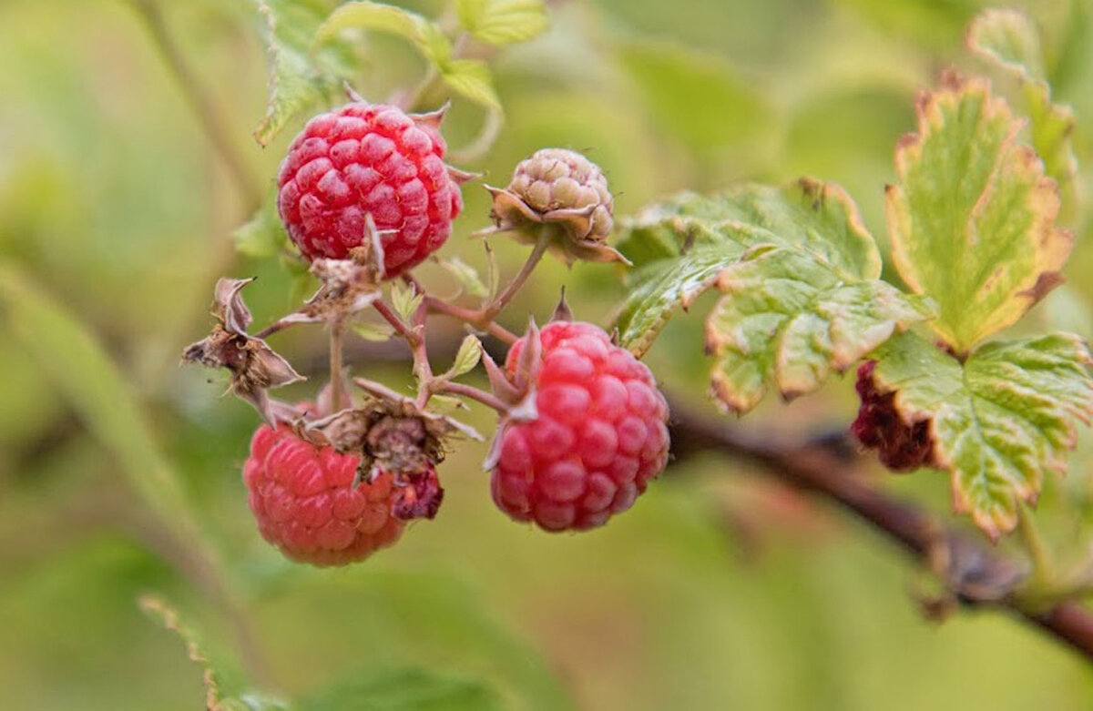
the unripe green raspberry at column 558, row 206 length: 15 mm
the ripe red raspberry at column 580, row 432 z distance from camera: 191 mm
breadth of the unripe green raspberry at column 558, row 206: 10 mm
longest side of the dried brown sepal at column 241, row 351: 14 mm
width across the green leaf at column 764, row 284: 22 mm
